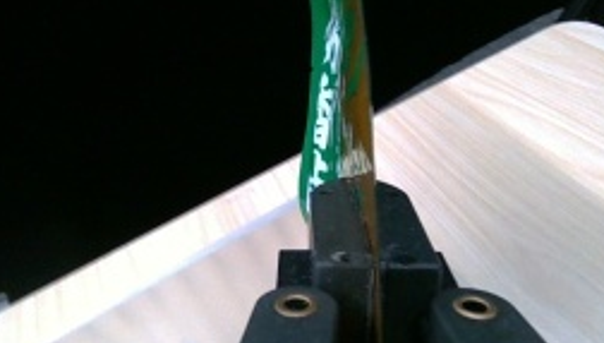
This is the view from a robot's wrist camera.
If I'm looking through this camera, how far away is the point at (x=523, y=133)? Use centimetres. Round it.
The camera is separated from the point at (x=523, y=133) by 34 centimetres.

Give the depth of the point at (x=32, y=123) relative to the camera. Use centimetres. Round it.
Seen from the camera, the point at (x=32, y=123) lies at a depth of 78 centimetres.

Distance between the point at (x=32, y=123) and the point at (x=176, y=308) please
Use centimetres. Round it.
As the crow flies, the point at (x=32, y=123) to the point at (x=176, y=308) is 69 centimetres.

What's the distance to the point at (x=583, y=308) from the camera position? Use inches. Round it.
The point at (x=583, y=308) has a depth from the camera of 10 inches.

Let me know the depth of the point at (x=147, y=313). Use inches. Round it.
The estimated depth of the point at (x=147, y=313) from the camera is 8 inches.

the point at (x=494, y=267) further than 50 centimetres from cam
nope

